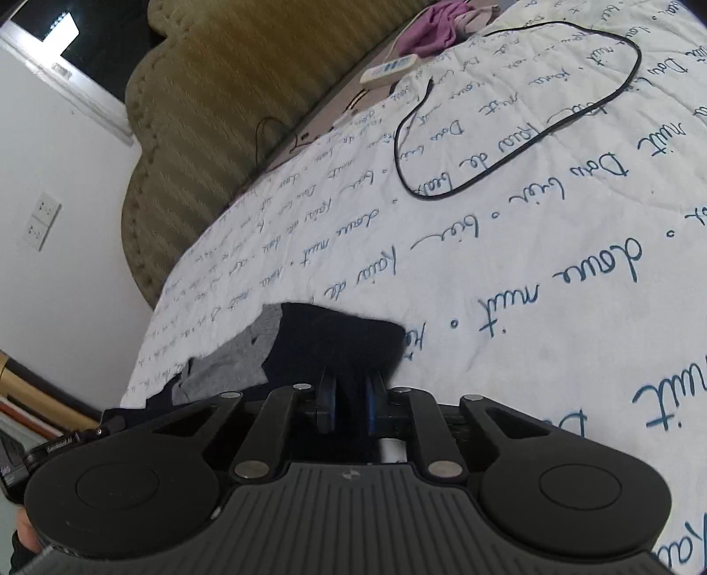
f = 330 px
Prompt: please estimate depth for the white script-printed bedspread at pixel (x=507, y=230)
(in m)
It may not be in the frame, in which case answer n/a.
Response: 0.175 m

